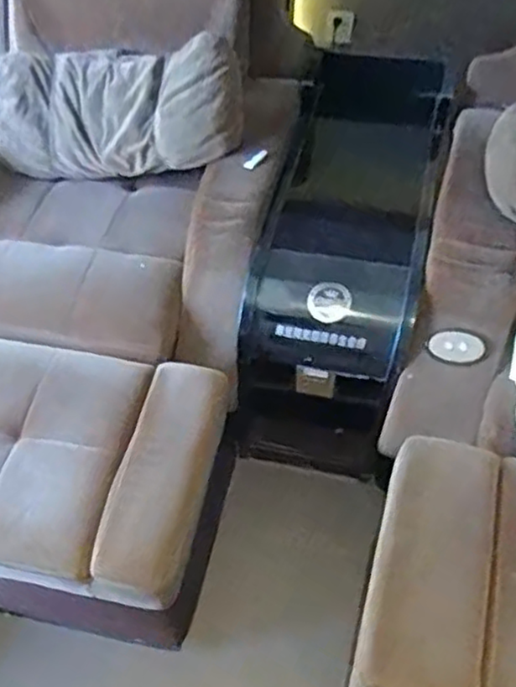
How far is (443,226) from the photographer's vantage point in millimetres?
1388

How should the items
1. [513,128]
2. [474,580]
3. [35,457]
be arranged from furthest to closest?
[513,128] → [35,457] → [474,580]

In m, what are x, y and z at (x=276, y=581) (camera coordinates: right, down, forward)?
(0.047, 0.614, 1.609)

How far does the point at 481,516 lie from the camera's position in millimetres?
1028

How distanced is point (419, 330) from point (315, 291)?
0.697 feet

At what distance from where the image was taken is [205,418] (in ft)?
3.899

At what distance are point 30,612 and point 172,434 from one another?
531 millimetres

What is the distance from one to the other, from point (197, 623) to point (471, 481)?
82.4 centimetres

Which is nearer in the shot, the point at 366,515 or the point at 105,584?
the point at 105,584

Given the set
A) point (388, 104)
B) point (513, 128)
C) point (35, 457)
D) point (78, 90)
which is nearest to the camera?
point (35, 457)

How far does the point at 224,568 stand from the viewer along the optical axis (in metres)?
1.637

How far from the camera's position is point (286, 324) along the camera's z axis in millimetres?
1338

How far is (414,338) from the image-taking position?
1.312 m

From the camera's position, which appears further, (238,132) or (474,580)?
(238,132)

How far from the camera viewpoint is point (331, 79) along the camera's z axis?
179.8 cm

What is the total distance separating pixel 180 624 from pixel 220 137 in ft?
3.382

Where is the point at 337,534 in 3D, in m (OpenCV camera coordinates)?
(0.200, 0.490, 1.624)

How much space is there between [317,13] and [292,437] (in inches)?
61.26

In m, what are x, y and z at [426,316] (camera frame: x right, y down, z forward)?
(0.313, -0.036, 1.317)

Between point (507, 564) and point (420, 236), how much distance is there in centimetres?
65.9

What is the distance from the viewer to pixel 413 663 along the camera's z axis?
35.89 inches

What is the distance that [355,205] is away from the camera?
6.706 feet

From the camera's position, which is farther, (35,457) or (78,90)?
(78,90)
